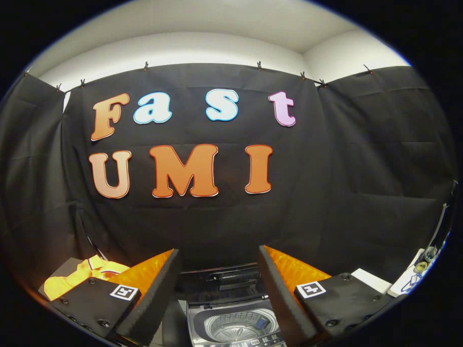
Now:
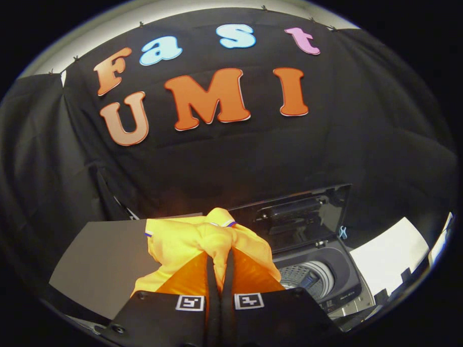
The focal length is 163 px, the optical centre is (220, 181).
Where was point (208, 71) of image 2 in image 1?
[189, 144]
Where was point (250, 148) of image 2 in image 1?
[213, 220]
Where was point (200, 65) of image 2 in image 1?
[184, 135]
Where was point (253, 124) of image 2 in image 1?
[220, 199]
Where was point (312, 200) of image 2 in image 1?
[255, 271]
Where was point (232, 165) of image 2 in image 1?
[196, 232]
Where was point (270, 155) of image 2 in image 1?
[231, 226]
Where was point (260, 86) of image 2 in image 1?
[231, 163]
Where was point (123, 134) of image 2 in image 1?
[105, 186]
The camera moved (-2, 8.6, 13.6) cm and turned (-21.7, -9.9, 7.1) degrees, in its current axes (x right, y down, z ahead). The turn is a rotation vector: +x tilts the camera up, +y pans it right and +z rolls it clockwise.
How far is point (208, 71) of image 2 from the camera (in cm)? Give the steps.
Match in image 1: (189, 144)
Lens distortion: too large to triangulate
Estimated depth ≈ 60.4 cm
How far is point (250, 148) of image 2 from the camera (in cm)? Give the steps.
Match in image 1: (213, 220)
Lens distortion: too large to triangulate
Estimated depth ≈ 81.4 cm
